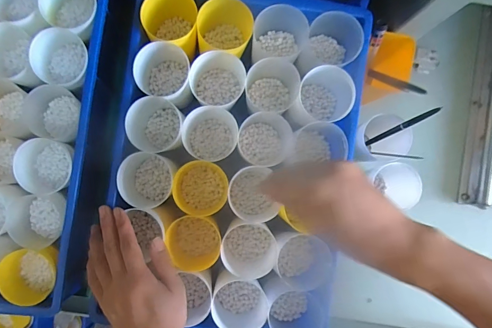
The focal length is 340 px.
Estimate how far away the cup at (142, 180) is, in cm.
42.0
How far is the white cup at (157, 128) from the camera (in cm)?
42.0
